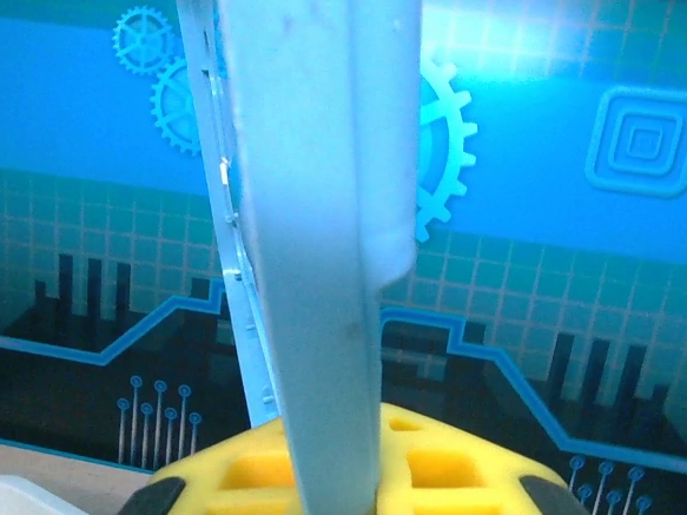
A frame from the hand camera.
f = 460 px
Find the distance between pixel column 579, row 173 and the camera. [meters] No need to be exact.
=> around 0.53 metres
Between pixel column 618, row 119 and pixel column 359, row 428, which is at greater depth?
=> pixel column 618, row 119
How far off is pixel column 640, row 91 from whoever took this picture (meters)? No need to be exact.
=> around 0.51 metres
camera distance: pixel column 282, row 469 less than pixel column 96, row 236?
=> yes
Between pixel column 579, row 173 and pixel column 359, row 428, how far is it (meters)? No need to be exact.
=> around 0.56 metres
